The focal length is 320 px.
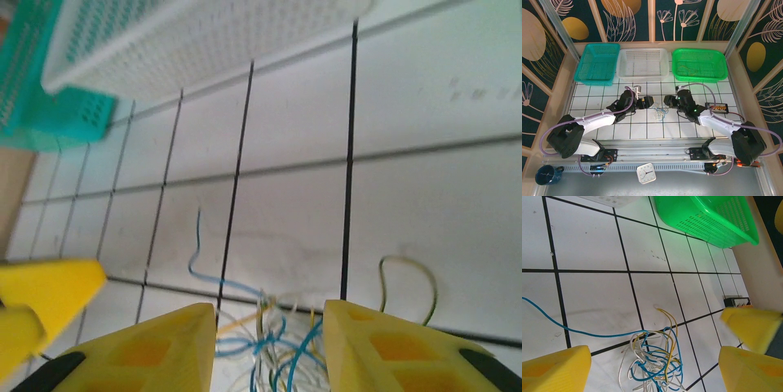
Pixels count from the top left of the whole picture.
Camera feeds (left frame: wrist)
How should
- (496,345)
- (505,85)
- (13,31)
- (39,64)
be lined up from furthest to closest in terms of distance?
(13,31) → (39,64) → (505,85) → (496,345)

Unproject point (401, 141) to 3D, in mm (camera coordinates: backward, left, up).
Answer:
(-199, -87, 36)

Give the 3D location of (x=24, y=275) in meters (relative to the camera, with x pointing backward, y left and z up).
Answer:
(-0.184, 0.136, -0.043)

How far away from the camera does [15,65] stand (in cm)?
52.4

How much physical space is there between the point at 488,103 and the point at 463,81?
0.021m

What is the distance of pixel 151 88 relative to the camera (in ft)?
1.124

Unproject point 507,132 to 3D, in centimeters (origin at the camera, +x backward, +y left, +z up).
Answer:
(-16.7, -12.9, 3.5)

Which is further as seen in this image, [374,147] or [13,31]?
[13,31]

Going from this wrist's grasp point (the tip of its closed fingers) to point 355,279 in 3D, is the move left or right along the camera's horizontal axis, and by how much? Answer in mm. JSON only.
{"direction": "right", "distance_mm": 55}

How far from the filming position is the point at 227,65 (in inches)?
11.80

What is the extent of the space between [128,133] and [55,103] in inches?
3.36

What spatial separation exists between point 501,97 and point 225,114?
0.214 m

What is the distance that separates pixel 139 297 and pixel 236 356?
0.426 ft

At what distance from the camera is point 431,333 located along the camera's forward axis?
0.069 m

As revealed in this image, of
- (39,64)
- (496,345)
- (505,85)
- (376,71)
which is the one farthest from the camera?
(39,64)

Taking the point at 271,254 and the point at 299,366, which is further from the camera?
the point at 271,254

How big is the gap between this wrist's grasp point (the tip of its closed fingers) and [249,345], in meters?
0.141

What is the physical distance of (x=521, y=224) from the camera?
0.154 meters

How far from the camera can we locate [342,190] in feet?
0.702

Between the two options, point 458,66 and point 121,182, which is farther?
point 121,182

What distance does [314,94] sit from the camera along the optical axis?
24.9 centimetres

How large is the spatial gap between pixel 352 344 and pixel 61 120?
0.427 m

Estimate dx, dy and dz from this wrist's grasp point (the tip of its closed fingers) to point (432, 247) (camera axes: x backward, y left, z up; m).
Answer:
(-0.080, -0.091, 0.008)

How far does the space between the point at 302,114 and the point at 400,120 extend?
0.075m

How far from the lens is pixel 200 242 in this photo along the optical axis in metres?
0.279

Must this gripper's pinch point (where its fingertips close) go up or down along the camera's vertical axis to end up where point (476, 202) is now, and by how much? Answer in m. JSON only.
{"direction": "up", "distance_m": 0.033}

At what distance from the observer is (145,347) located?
2.80 inches
